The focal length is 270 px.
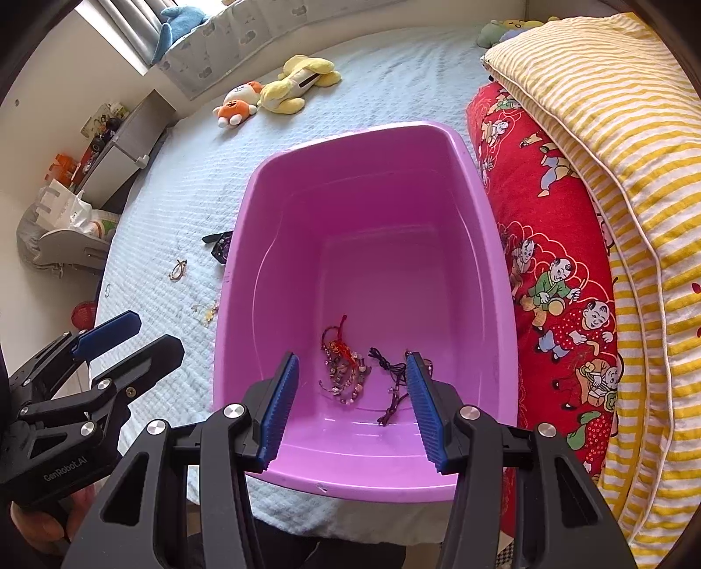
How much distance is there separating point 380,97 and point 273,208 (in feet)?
1.56

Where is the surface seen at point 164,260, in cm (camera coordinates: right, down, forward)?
(-50.1, -10.3, 58.8)

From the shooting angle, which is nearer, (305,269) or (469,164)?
(469,164)

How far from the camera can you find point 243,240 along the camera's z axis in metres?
0.27

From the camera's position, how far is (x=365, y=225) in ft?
1.36

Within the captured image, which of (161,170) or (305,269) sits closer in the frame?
(305,269)

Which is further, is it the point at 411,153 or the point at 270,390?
the point at 411,153

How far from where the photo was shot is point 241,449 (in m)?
0.06

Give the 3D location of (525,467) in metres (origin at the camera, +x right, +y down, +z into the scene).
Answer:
(0.054, 0.053, 0.059)

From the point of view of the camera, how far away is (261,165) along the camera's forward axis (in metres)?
0.29

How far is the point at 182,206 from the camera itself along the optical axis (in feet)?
2.08

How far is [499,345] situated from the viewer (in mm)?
165

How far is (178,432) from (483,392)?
0.22m

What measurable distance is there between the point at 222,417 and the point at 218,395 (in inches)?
6.87

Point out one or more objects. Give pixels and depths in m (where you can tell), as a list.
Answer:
- yellow striped blanket (622,131)
- red printed quilt (556,271): 0.165 m

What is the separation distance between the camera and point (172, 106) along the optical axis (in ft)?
2.82

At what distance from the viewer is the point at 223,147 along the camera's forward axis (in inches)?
26.10

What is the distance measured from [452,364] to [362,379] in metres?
0.12
